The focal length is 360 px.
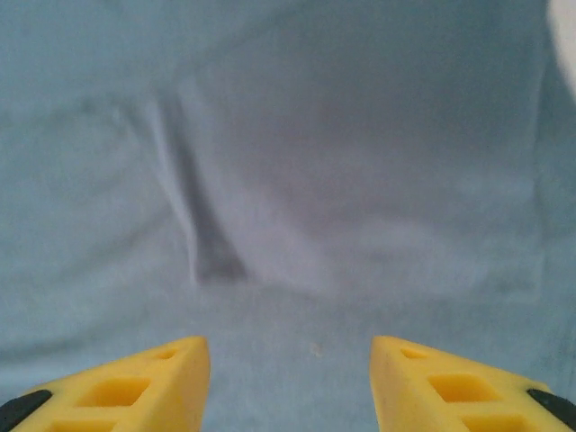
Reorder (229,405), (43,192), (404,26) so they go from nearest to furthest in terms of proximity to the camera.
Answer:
1. (404,26)
2. (229,405)
3. (43,192)

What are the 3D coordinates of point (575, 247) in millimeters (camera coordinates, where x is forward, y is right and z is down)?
(174, 143, 14)

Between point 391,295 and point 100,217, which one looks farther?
point 100,217

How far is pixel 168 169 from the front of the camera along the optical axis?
0.717 ft

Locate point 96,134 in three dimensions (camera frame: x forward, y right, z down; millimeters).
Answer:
(228, -124, -55)

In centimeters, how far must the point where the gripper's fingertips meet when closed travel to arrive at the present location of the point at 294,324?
11.6

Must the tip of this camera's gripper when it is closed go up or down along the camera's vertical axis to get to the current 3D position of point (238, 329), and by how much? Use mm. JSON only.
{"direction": "down", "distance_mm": 31}

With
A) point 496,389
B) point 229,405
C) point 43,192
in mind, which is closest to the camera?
point 496,389

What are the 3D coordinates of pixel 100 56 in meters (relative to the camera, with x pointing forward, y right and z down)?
(0.224, -0.120, -0.105)

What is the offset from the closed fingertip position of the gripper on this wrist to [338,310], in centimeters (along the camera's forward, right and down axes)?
(10.8, 2.8, 1.6)

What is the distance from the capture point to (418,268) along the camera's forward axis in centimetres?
19.0

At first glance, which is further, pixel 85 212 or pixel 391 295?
pixel 85 212

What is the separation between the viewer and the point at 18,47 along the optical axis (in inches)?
9.32

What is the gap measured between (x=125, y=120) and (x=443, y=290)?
214 mm

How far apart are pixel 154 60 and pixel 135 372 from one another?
7.90 inches

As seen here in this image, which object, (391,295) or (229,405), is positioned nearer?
(391,295)

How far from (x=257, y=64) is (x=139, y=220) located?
120 mm

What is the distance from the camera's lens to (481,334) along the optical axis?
0.186 meters

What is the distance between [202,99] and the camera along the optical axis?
21.1 centimetres

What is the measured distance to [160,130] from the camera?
218 mm

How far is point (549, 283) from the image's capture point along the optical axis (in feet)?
0.582

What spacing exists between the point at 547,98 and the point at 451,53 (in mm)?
52

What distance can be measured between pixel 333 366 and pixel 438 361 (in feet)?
0.458

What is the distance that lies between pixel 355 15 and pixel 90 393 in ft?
0.666

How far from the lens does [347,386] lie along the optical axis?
0.201m

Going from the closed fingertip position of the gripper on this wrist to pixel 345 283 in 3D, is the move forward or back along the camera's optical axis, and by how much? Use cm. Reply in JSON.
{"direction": "forward", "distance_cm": 10.6}

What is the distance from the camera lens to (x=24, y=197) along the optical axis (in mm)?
243
